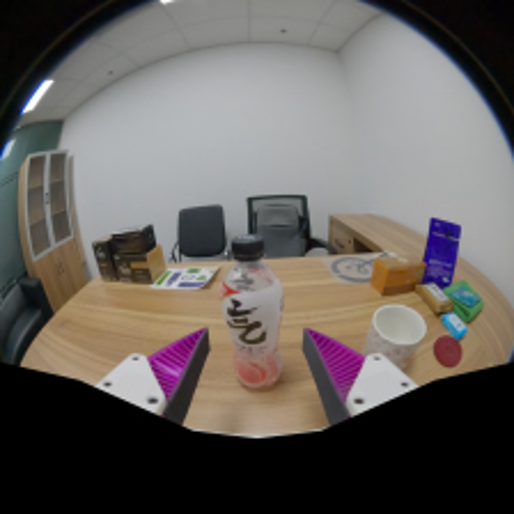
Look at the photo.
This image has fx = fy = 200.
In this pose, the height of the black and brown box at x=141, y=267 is 9 cm.
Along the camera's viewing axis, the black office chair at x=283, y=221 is 122 cm out.
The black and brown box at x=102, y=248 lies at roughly 51 cm from the camera.
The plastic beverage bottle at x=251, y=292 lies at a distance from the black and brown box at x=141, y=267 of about 48 cm.
